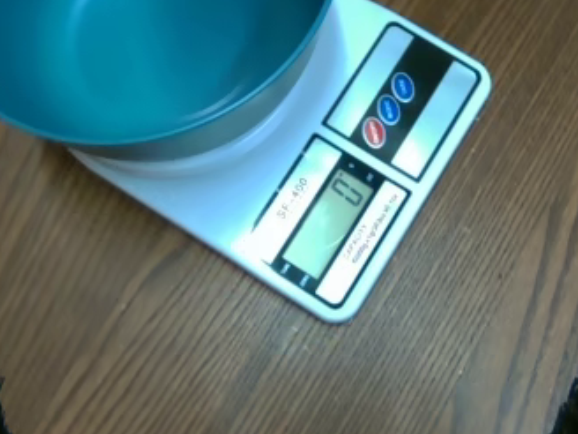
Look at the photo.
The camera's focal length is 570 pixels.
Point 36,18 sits 27.9 cm from the camera.
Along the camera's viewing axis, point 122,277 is 29.4 cm out.
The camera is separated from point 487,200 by 28.9 cm.
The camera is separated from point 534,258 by 28.0 cm.
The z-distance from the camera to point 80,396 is 27.9 cm.
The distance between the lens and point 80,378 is 28.2 cm.
